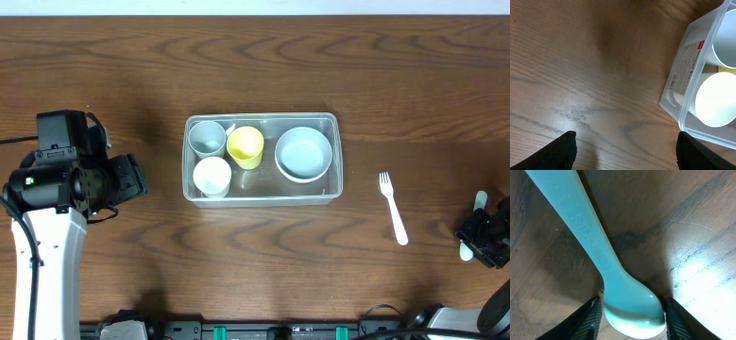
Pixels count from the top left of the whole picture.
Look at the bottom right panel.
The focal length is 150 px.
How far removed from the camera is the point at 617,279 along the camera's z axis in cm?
8.3

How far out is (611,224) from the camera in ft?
0.245

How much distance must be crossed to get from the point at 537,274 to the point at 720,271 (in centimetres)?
10.3

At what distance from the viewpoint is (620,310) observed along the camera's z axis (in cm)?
8.9

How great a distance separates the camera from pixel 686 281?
3.39 inches

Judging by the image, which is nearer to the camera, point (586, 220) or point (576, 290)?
point (586, 220)

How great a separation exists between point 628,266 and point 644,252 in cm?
1.2

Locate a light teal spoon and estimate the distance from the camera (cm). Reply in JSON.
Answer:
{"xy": [591, 240], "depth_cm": 7.5}

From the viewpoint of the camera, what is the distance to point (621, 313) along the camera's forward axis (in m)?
0.089

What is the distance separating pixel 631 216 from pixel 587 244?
0.082 feet

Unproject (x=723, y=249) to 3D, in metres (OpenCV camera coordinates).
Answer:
(0.053, -0.003, 0.076)

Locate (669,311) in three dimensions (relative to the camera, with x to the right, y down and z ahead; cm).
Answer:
(2.5, 3.0, 8.1)

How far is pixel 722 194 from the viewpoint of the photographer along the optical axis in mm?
65

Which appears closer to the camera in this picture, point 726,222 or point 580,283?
point 726,222

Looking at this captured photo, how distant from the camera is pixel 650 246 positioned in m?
0.078

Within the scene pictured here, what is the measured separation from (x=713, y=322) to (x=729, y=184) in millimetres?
85

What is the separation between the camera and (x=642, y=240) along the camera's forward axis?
77 mm
